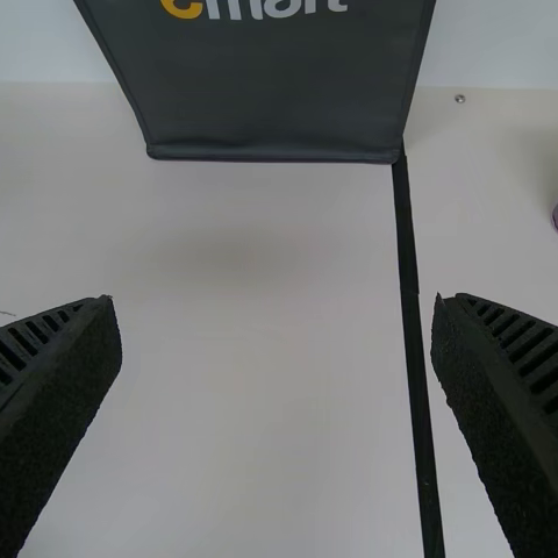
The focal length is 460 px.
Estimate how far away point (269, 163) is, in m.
0.540
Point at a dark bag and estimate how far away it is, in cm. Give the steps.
Position in the image: (229, 80)
Opposite edges: (120, 81), (414, 81)
Apparent size = 414 - 120 = 294 px
True size ~ 28.8 cm
Distance = focal length * true size / apparent size = 460 * 28.8 / 294 = 45.1 cm
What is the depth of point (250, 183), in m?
0.528
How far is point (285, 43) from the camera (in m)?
0.405
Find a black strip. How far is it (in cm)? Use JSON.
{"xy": [402, 197], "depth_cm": 52.3}
